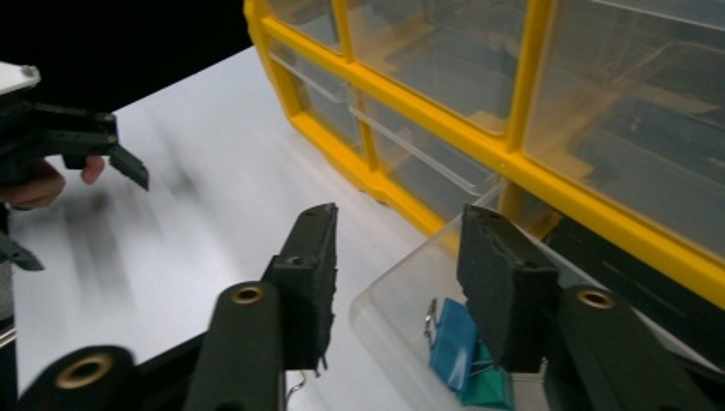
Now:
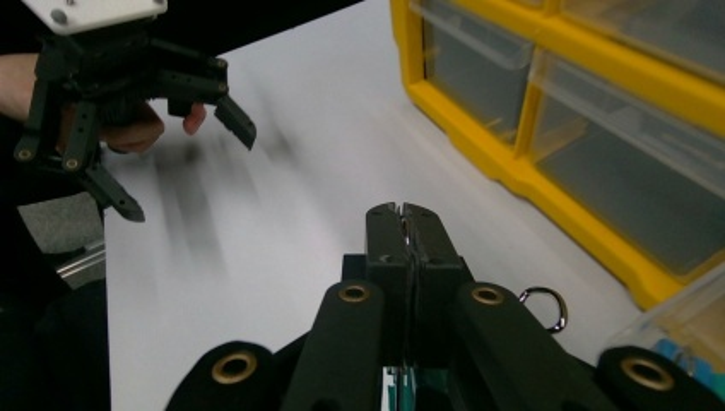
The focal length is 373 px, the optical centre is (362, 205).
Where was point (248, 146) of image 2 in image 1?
[146, 188]
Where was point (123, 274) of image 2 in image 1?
[35, 323]
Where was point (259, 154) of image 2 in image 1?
[164, 194]
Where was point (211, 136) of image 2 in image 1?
[117, 183]
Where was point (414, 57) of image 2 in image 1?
[289, 94]
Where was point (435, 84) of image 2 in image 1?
[311, 115]
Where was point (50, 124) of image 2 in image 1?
out of view
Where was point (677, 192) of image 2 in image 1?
[456, 185]
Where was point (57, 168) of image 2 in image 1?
moved
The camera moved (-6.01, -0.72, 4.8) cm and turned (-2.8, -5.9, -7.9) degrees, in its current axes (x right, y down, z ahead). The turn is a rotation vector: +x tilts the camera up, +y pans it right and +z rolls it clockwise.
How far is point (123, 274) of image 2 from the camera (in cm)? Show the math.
Same point in image 1: (35, 323)
Lens distortion: small
Without the rotation = (35, 323) rotated by (2.8, 5.9, 7.9) degrees = (90, 256)
Disparity in x = 90 − 123 = -33 px
Pixels from centre = 90 − 362 = -272 px
Depth = (focal length × move right − pixels from centre × move ahead) ÷ disparity = (373 × (-6.01) − (-272) × 4.8) ÷ (-33) = (-2241.73 − (-1305.6)) ÷ (-33) = -936.13 ÷ (-33) = 28.4 cm
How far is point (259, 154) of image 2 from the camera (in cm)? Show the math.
Same point in image 1: (164, 194)
Lens distortion: small
Without the rotation = (164, 194) rotated by (2.8, 5.9, 7.9) degrees = (214, 153)
Disparity in x = 214 − 259 = -45 px
Pixels from centre = 214 − 362 = -148 px
Depth = (focal length × move right − pixels from centre × move ahead) ÷ disparity = (373 × (-6.01) − (-148) × 4.8) ÷ (-45) = (-2241.73 − (-710.4)) ÷ (-45) = -1531.33 ÷ (-45) = 34.0 cm
